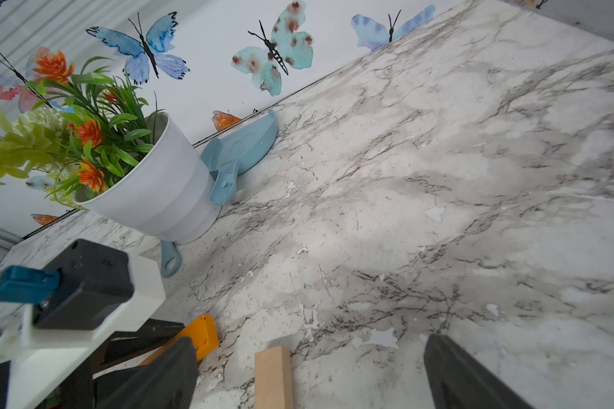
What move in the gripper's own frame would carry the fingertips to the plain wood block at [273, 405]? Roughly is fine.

2 centimeters left, then 10 centimeters down, then 3 centimeters forward

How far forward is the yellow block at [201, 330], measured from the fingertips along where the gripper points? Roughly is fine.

9 centimeters

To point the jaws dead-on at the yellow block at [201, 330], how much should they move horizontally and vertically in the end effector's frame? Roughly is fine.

10 centimeters left, then 10 centimeters down

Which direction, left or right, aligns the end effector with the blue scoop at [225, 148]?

Left

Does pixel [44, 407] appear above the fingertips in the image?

No

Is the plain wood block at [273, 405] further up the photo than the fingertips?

No

